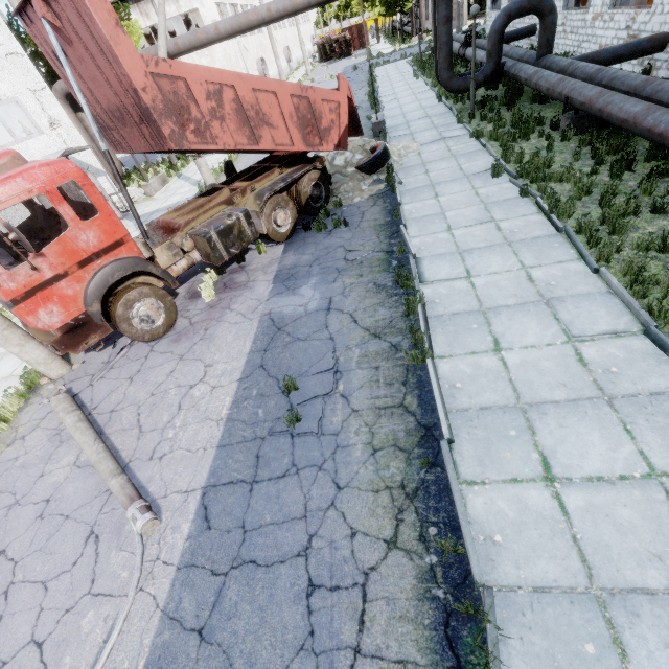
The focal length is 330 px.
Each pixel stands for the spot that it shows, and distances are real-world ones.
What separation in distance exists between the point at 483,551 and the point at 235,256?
27.9 ft

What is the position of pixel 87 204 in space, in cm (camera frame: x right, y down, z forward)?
(-523, -275, 707)

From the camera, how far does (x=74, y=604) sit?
4.05m

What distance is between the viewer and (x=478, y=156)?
35.8 ft

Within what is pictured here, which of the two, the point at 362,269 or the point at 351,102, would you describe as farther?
the point at 351,102

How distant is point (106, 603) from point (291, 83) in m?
10.4

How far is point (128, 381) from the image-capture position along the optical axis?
6945 mm

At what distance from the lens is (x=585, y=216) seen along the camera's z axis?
255 inches

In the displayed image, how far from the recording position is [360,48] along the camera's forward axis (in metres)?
53.8

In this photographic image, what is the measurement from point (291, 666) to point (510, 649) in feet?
6.58

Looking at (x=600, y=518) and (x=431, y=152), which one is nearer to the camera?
(x=600, y=518)

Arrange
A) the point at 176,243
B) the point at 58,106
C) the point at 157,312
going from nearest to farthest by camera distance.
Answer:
the point at 157,312 < the point at 176,243 < the point at 58,106

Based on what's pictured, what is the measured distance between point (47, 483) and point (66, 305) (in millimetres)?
3049

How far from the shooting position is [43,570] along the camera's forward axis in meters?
4.46

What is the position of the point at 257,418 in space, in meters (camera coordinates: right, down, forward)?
(-1.24, 1.36, 5.40)

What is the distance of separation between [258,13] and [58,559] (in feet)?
57.4

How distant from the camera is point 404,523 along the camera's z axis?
3811mm

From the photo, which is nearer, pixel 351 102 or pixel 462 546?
pixel 462 546

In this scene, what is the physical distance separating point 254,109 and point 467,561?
9.19 metres

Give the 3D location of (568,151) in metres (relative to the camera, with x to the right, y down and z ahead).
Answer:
(6.68, -5.24, 9.56)

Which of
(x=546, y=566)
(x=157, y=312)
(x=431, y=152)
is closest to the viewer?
(x=546, y=566)

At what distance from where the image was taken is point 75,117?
1592 centimetres

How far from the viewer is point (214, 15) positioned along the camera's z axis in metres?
29.0
